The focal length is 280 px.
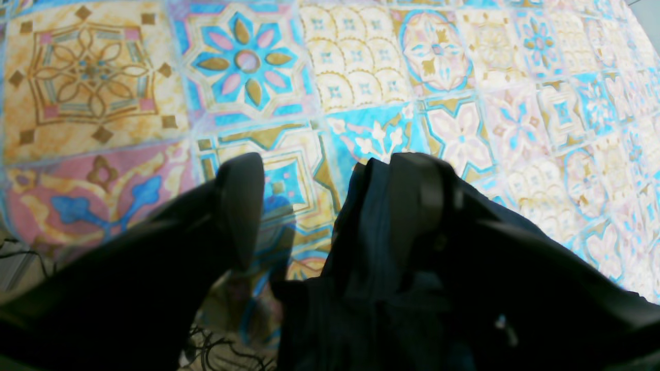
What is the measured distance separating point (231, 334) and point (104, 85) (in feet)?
0.505

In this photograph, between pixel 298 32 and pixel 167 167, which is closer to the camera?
pixel 167 167

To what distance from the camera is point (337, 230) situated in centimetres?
18.8

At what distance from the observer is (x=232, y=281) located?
0.528 ft

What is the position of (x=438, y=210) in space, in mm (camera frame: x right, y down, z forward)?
(28, 6, 77)

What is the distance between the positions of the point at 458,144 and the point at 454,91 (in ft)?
0.172

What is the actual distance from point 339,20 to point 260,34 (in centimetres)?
6.9

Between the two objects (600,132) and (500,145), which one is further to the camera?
(600,132)

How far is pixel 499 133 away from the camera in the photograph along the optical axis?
0.927 feet

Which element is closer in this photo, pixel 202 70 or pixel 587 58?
pixel 202 70

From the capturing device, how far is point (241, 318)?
157 mm

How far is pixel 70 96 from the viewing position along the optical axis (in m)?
0.145

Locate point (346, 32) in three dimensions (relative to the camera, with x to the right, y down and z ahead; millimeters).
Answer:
(9, -126, 225)

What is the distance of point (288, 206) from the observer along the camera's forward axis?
0.182 meters

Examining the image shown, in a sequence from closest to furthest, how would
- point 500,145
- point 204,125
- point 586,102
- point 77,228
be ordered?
point 77,228
point 204,125
point 500,145
point 586,102

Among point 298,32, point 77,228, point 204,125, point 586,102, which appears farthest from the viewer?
point 586,102

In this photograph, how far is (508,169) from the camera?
0.917 feet

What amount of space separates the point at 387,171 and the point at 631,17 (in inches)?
25.54

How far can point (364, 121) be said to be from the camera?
0.715ft

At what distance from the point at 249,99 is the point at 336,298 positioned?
0.136m

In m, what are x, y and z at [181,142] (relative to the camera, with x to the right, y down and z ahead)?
(-0.089, -0.027, 0.162)

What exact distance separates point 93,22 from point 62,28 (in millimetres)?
15

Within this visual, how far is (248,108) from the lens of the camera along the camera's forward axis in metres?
0.182
